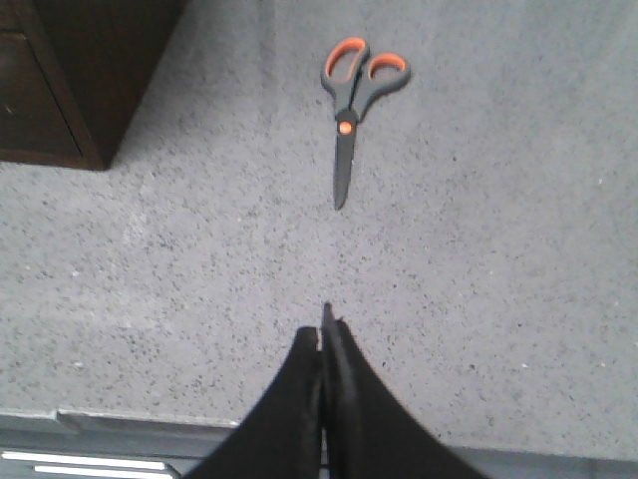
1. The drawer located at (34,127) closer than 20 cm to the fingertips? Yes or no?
No
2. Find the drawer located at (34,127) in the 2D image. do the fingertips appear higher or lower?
Lower
